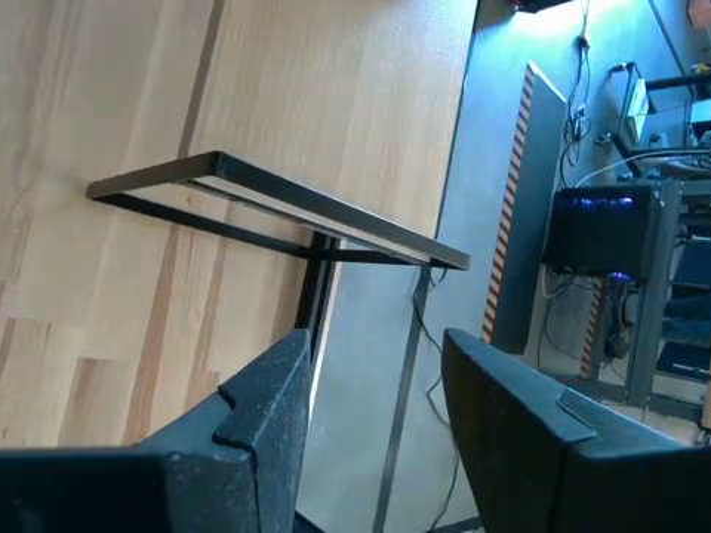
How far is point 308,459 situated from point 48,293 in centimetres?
148.1

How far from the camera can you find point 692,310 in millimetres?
2667

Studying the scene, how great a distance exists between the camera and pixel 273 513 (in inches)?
2.56

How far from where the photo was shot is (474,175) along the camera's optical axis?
2210 mm

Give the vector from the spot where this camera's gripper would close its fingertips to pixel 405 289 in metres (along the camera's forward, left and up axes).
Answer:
(1.829, -0.190, -0.074)

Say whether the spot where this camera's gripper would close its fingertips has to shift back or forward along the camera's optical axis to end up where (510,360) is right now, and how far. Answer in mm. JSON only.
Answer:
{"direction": "back", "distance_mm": 20}

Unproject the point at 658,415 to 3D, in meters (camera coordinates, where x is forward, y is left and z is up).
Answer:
(2.743, -1.703, -0.840)

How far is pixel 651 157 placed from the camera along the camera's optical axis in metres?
3.33

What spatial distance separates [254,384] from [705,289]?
3222 millimetres

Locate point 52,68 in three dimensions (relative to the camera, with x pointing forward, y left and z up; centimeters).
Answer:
(30.1, 19.6, 12.7)

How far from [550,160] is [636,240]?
0.62m

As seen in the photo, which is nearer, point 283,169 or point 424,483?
point 283,169

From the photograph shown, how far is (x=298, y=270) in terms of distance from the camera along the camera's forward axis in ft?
1.50

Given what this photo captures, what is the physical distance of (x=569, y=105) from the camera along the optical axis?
9.257 feet

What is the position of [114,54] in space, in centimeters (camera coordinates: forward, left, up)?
(32.7, 16.8, 14.8)

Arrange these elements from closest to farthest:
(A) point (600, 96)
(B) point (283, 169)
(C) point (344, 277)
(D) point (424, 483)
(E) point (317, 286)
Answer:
(B) point (283, 169) → (E) point (317, 286) → (C) point (344, 277) → (D) point (424, 483) → (A) point (600, 96)

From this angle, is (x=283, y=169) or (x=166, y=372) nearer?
(x=283, y=169)

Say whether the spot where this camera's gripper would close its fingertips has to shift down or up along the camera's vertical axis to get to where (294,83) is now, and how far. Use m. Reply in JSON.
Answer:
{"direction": "up", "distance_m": 0.117}

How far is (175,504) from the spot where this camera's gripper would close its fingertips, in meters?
0.08

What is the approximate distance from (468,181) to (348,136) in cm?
197.8

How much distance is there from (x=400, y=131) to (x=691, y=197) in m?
2.98

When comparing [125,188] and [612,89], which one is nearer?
[125,188]

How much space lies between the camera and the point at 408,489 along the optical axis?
6.733ft

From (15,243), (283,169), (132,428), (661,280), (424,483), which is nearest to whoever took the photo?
(283,169)

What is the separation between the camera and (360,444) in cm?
182.0

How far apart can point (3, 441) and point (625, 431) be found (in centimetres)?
36.2

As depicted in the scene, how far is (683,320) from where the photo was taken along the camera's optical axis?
2.68 metres
